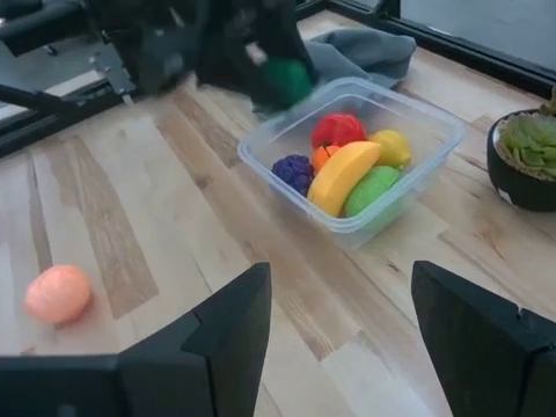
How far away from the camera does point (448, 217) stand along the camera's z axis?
354mm

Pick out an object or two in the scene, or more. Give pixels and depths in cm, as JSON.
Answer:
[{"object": "tupperware", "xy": [422, 145], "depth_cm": 38.2}, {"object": "yellow banana", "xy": [341, 172], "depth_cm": 33.2}]

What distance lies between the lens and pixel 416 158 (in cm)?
39.7

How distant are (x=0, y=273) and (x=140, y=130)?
0.847ft

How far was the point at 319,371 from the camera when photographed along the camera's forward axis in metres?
0.288

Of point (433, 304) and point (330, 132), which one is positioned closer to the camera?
point (433, 304)

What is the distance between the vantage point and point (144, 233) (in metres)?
0.432

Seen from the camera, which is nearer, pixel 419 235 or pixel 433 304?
pixel 433 304

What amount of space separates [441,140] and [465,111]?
127 mm

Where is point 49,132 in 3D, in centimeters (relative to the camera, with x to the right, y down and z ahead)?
(-36.3, -12.1, 62.5)

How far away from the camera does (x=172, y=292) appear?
370 mm

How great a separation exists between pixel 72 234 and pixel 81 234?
0.013m

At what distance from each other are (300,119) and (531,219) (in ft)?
0.829

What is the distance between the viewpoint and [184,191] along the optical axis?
0.465m

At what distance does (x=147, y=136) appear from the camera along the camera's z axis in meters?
0.564

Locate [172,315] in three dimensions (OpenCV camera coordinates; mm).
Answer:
(-97, 98, 353)

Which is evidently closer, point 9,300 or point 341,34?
point 9,300

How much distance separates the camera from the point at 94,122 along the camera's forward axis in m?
0.627
